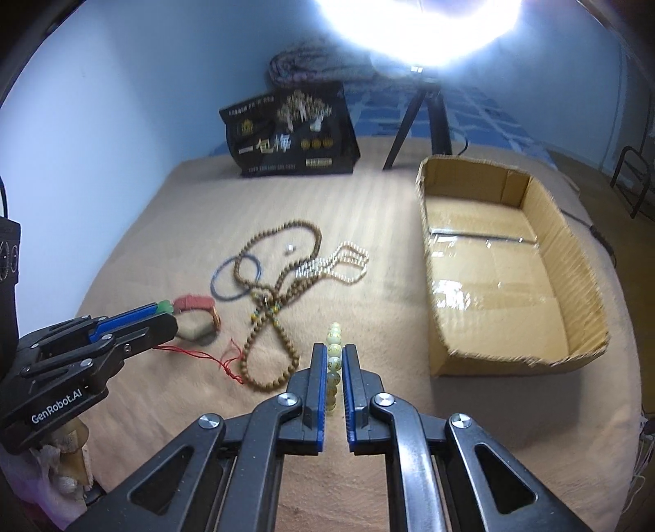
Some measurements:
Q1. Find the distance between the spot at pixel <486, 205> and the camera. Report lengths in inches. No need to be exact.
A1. 11 inches

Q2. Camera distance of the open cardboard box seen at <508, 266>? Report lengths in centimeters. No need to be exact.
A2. 23 centimeters

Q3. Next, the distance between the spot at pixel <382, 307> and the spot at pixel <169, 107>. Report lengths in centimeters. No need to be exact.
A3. 76 centimeters

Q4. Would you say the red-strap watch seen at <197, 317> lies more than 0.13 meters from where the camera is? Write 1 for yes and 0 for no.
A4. 1

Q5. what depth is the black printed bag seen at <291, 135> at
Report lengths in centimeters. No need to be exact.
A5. 37 centimeters

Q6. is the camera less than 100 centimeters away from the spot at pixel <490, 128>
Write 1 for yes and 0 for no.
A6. 1

